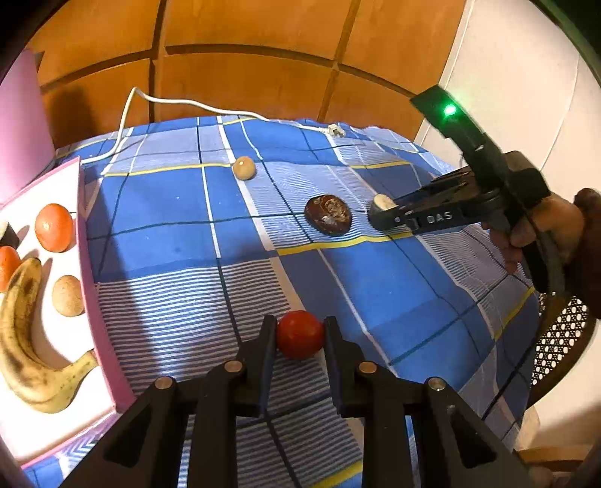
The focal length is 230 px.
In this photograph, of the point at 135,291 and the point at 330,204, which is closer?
the point at 135,291

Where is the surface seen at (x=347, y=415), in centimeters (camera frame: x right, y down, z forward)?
(1.6, 5.2, 6.5)

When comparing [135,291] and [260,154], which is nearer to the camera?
[135,291]

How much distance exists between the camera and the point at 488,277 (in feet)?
0.722

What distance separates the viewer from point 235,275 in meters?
0.154

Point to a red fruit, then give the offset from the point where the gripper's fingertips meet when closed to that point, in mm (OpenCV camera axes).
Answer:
[299, 333], offset (0, -1, -24)

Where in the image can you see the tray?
(84, 263)

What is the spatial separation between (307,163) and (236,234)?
0.586ft

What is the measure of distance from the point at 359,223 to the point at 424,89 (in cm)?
65.3

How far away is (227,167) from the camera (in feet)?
0.833

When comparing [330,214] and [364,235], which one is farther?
[364,235]

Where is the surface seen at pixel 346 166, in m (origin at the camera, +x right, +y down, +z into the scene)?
(0.075, -0.150, 0.334)

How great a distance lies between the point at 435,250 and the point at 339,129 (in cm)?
30.7

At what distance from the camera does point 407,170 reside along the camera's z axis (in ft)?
1.167

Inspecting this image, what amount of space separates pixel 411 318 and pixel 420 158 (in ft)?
1.738

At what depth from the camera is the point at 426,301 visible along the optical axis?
175 millimetres

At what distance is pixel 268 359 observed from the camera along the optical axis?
0.089 meters

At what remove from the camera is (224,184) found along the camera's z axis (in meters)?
0.229

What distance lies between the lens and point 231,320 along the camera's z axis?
0.429 ft
